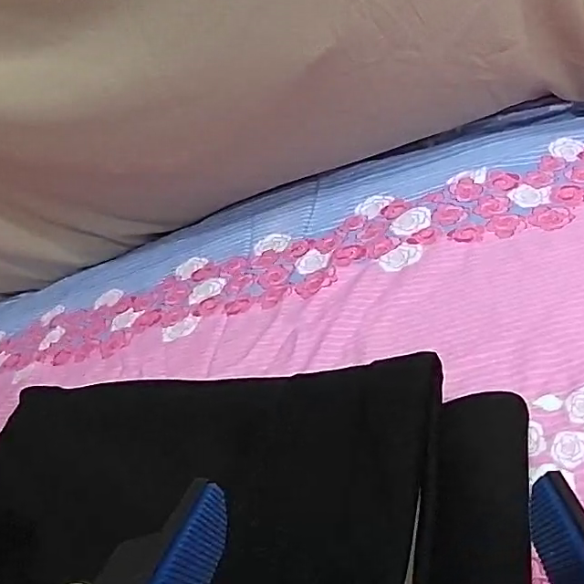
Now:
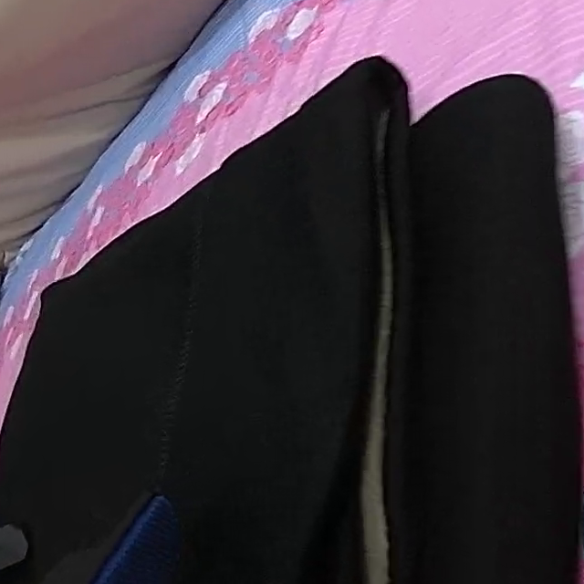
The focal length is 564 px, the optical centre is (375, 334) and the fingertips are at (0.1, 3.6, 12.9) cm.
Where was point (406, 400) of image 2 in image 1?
[429, 581]
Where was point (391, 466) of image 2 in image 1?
out of view
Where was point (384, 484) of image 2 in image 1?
out of view
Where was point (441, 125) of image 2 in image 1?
[462, 412]
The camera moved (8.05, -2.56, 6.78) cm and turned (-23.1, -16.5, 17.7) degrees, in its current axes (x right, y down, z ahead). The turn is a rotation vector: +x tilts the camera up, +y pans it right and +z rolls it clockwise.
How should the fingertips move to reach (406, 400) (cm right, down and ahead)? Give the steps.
In image 1: (429, 581)
Lens distortion: large, but it mostly cancels out here
With the camera's turn undone = (429, 581) rotated by (23.1, 16.5, -17.7) degrees = (630, 298)
Shift in x = 630 - 406 = 224 px
Pixels from centre = 630 - 375 = 255 px
Depth = (focal length * move right - pixels from centre * move ahead) / shift = (564 * 8.05 - 255 * 6.78) / 224 = (4540.2 - 1728.9) / 224 = 2811.3 / 224 = 12.6 cm
Right of the camera = (x - centre x) * depth / focal length = (406 - 375) * 12.6 / 564 = 0.7 cm
Down from the camera = (y - centre y) * depth / focal length = (400 - 334) * 12.6 / 564 = 1.5 cm
From the fingertips = (right, down, depth) - fingertips = (0.7, 1.5, 12.6) - (0.1, 3.6, 12.9) = (0.6, -2.1, -0.3) cm
Between the fingers? no
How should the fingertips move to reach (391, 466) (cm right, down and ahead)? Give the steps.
In image 1: out of view, so can't triangulate
Depth ≈ 11.3 cm
Right of the camera = (x - centre x) * depth / focal length = (391 - 375) * 11.3 / 564 = 0.3 cm
Down from the camera = (y - centre y) * depth / focal length = (466 - 334) * 11.3 / 564 = 2.6 cm
From the fingertips = (right, down, depth) - fingertips = (0.3, 2.6, 11.3) - (0.1, 3.6, 12.9) = (0.2, -1.0, -1.6) cm
Between the fingers? maybe
